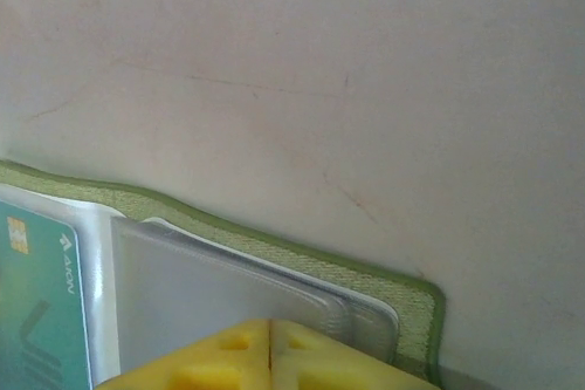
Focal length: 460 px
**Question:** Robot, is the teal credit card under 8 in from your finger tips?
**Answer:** yes

